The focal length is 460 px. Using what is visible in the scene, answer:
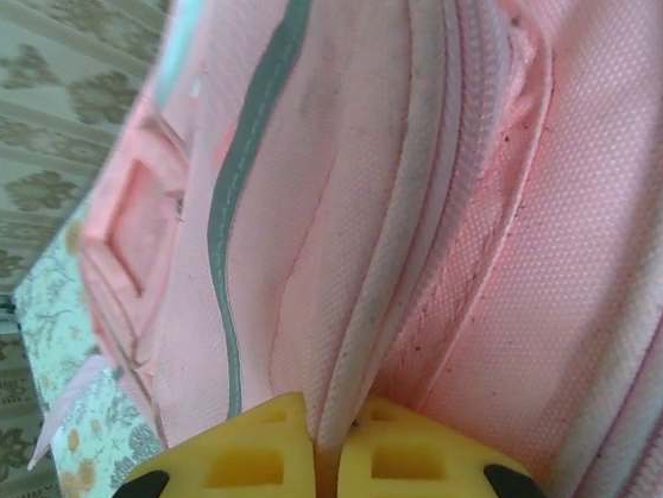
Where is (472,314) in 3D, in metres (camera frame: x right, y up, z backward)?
(0.027, -0.013, -0.090)

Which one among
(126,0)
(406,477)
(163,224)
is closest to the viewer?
(406,477)

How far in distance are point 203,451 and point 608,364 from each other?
0.067 metres

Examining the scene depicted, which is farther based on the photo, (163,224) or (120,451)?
(120,451)

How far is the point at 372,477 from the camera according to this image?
0.062 metres

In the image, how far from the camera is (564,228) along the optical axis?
0.277 feet

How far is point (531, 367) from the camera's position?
84 millimetres

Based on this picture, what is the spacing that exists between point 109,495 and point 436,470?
469 mm

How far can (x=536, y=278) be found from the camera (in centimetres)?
8.6

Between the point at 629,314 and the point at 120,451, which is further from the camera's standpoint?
the point at 120,451

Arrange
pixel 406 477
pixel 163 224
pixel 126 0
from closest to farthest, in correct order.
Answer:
pixel 406 477
pixel 163 224
pixel 126 0

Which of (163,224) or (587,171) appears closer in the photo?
(587,171)

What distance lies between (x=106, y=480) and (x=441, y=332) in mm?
465

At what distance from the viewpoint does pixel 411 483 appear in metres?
0.061

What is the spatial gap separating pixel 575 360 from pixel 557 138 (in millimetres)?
40

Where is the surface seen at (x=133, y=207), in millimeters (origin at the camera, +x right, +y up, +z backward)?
(-140, 29, -322)

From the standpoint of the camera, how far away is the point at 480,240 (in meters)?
0.089

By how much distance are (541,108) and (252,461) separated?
3.17 inches

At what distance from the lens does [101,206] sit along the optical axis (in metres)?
0.331

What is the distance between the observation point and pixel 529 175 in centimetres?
8.8

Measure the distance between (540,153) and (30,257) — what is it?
646mm

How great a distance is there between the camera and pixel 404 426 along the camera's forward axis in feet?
0.249

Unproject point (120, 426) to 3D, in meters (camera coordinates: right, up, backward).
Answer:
(-0.199, -0.167, -0.428)
